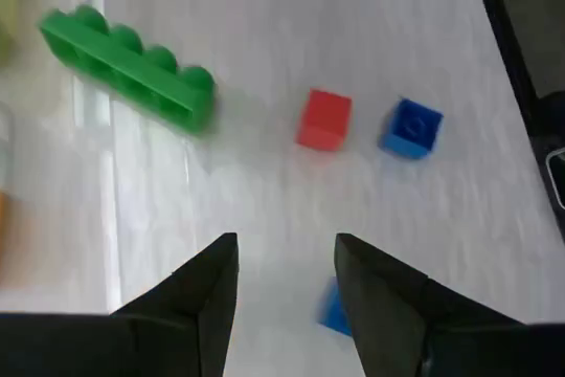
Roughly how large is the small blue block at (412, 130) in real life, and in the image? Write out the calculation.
Actual size ≈ 3.7 cm
Edges: (402, 155), (423, 106)
Apparent size = √((423 − 402)² + (155 − 106)²) = 53 px
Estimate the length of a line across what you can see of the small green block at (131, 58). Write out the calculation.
Actual size ≈ 3.9 cm
Edges: (115, 89), (141, 41)
Apparent size = √((141 − 115)² + (89 − 41)²) = 55 px
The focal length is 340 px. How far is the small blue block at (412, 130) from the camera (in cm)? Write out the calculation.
Distance = focal length × actual size ÷ apparent size = 340 × 3.7 ÷ 53 = 23.7 cm
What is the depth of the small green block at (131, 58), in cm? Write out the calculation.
Distance = focal length × actual size ÷ apparent size = 340 × 3.9 ÷ 55 = 24.1 cm
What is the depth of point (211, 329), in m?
0.071
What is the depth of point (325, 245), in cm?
23.7
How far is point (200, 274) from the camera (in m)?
0.075
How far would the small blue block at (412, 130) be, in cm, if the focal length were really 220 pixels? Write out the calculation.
Distance = focal length × actual size ÷ apparent size = 220 × 3.7 ÷ 53 = 15.4 cm
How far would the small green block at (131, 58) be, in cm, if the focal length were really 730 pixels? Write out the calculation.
Distance = focal length × actual size ÷ apparent size = 730 × 3.9 ÷ 55 = 51.8 cm
